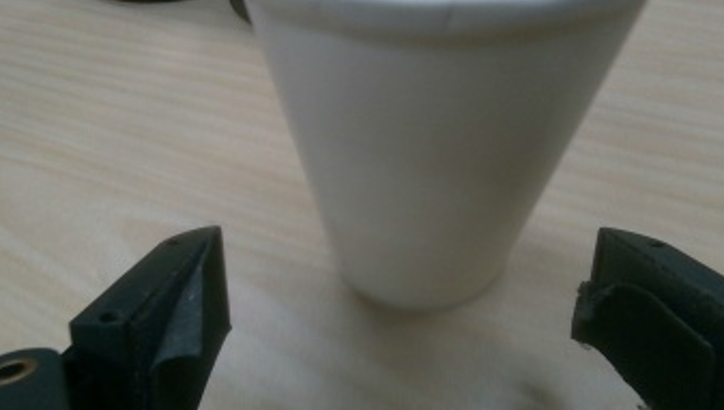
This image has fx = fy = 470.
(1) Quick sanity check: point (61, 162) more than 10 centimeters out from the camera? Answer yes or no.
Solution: Yes
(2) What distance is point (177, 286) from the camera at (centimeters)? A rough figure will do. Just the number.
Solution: 7
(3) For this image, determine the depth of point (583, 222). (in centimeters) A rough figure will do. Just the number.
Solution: 14
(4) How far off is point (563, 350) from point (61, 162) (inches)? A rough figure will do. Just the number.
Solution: 7
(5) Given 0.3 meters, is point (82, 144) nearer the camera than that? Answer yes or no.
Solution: Yes
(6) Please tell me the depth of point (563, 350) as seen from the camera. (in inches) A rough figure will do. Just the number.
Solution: 5
